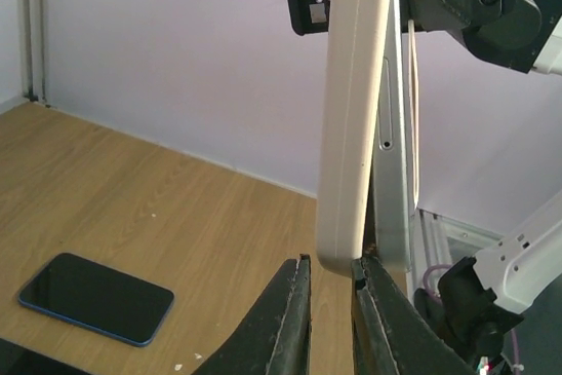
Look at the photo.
The blue phone at column 74, row 290 is approximately 7 centimetres in width.
Physically, the blue phone at column 74, row 290 is about 15 centimetres in length.
